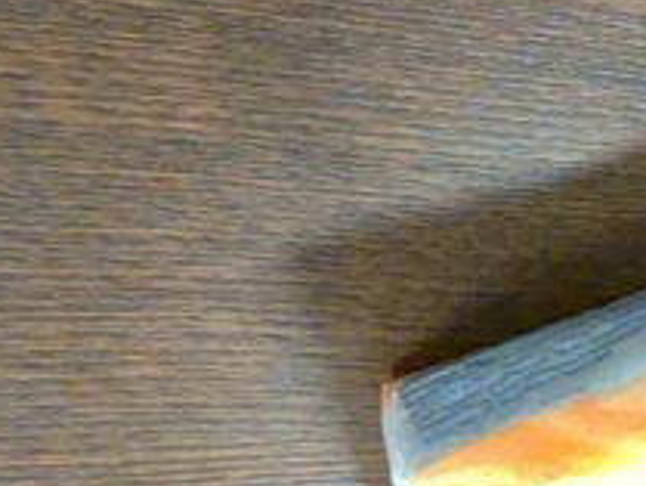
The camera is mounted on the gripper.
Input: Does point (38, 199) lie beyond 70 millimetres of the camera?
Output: yes
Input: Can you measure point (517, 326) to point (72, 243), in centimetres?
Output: Approximately 6.7 centimetres.
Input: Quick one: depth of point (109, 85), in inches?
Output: Around 5.2 inches.
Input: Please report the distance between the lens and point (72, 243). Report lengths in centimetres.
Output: Close to 14.0 centimetres.
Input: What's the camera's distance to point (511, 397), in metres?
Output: I'd say 0.141 metres.
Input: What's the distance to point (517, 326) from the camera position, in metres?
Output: It's roughly 0.157 metres from the lens.
